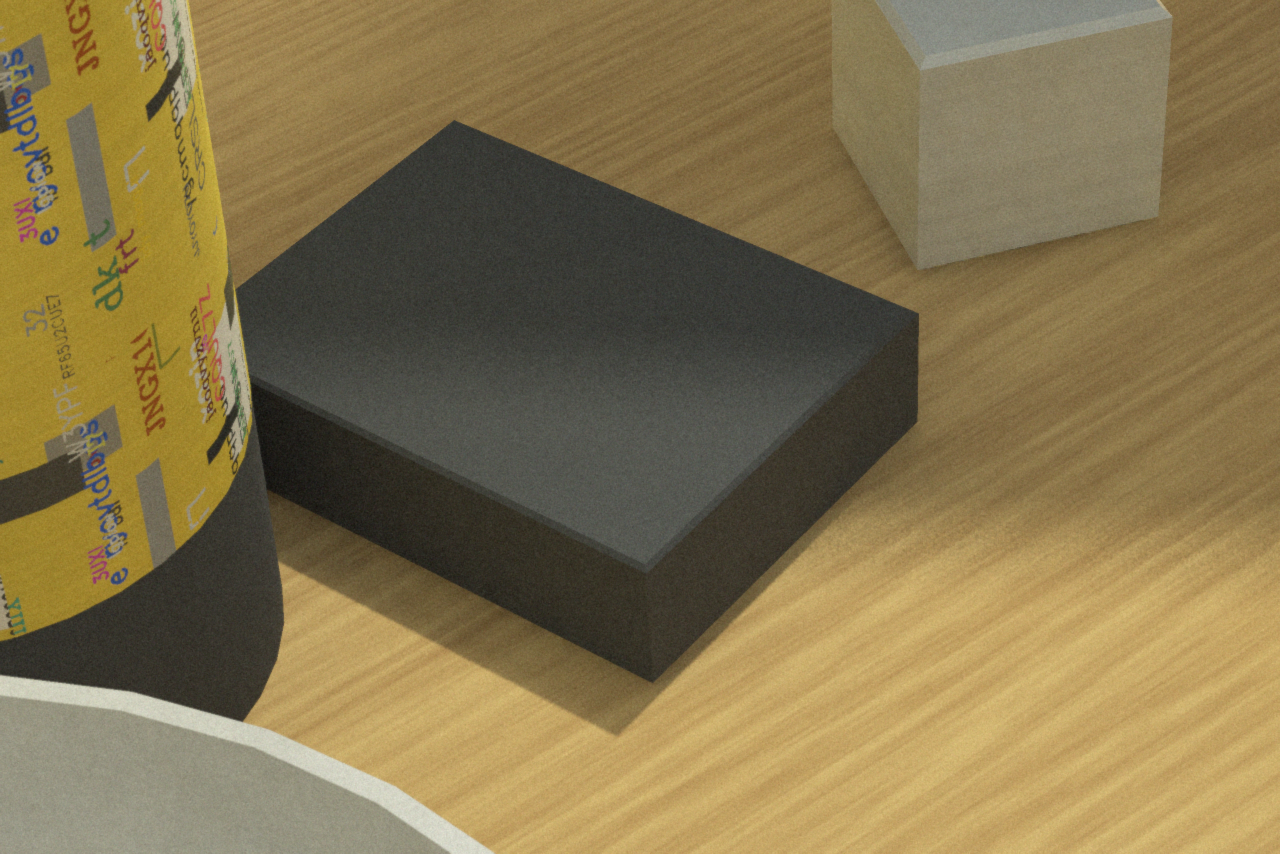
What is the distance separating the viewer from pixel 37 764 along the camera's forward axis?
0.379 metres

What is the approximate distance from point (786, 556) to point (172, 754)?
14.8cm

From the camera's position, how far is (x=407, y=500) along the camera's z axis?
490 millimetres

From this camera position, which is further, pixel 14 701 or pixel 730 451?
pixel 730 451

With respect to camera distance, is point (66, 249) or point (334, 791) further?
point (66, 249)

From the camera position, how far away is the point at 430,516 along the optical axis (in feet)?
1.604

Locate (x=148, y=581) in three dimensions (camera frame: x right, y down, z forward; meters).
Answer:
(-0.066, 0.021, 0.444)

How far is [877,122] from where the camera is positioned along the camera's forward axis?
1.805ft

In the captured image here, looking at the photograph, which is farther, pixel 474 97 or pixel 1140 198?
pixel 474 97

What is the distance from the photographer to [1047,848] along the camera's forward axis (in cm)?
45.1

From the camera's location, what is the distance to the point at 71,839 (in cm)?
38.3

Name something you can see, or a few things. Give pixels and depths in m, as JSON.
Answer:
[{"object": "cube", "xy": [1002, 117], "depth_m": 0.531}]

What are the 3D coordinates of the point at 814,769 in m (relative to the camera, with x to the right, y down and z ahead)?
(0.025, 0.048, 0.464)

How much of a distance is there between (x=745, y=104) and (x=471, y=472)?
0.132 meters

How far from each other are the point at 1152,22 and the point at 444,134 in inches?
4.60

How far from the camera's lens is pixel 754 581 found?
0.492 metres

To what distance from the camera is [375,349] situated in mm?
502

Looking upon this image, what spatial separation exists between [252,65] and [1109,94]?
0.163 metres
